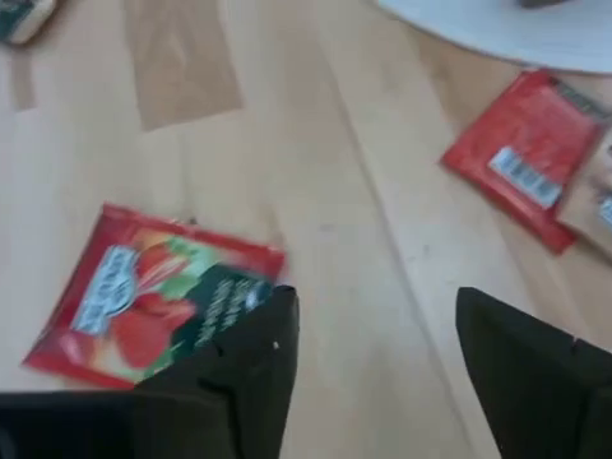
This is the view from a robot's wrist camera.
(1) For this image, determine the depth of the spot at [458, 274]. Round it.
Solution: 6 inches.
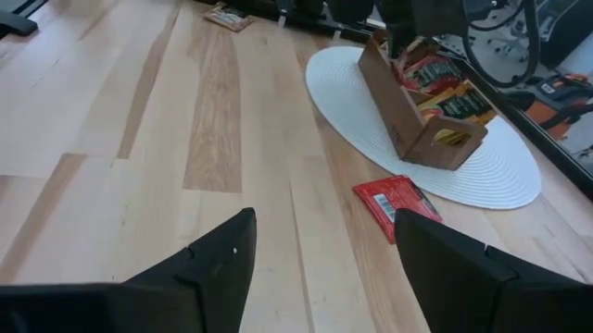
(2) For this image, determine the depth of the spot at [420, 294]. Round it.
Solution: 3 inches.
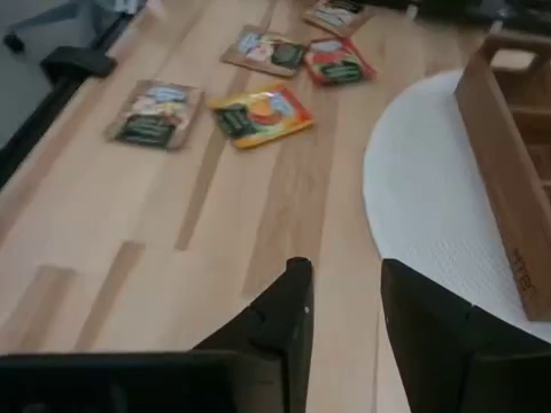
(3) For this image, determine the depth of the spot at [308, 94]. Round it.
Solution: 14 inches.
